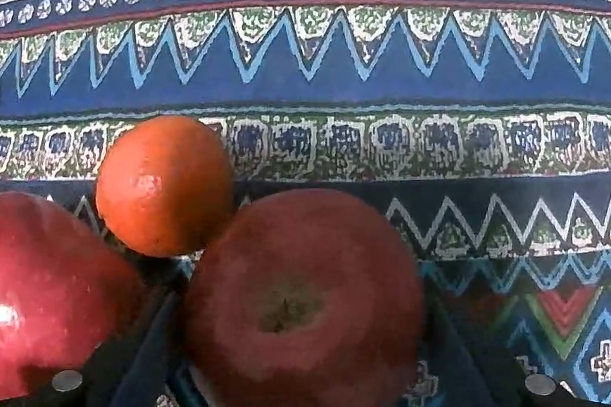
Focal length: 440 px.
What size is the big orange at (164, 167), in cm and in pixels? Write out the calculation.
Real size ≈ 4.3 cm
Opposite edges: (164, 115), (164, 256)
Apparent size = 256 - 115 = 141 px
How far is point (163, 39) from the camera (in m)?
0.177
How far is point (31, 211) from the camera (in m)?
0.103
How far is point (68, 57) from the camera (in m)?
0.180
